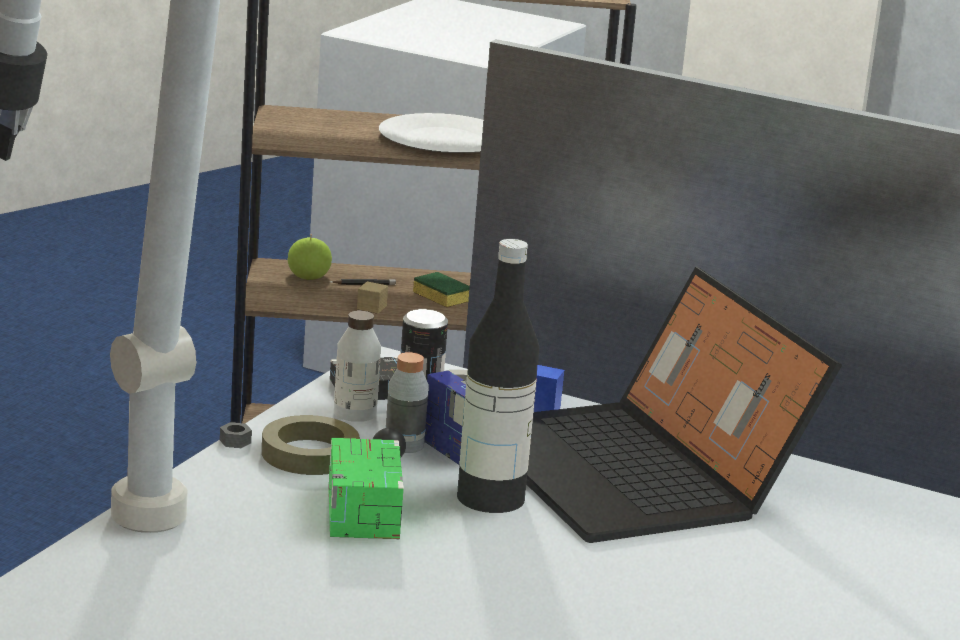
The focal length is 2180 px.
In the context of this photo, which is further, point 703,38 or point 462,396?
point 703,38

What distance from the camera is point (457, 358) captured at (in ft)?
15.98

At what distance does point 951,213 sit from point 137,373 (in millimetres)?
1104

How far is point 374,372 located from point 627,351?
550 mm

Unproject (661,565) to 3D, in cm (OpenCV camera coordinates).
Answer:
(19.2, 26.0, 231.6)

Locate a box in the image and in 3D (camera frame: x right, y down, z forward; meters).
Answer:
(365, 488), at (-0.120, 0.177, 2.298)

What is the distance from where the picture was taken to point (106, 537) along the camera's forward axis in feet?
7.47

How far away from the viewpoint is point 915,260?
280.2cm

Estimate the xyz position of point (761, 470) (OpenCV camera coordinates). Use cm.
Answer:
(31.4, 16.8, 243.9)

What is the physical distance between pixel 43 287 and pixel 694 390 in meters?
3.14

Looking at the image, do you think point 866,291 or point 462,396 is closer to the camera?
point 462,396

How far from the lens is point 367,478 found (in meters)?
2.32

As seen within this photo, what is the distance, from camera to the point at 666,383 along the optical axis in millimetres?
2628

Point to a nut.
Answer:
[235, 435]

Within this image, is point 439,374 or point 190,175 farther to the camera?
point 439,374

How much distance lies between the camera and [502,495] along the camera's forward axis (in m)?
2.40

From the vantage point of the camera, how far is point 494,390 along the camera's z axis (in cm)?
234.8

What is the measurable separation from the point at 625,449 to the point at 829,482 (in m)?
0.24

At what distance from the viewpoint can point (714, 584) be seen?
228.5cm
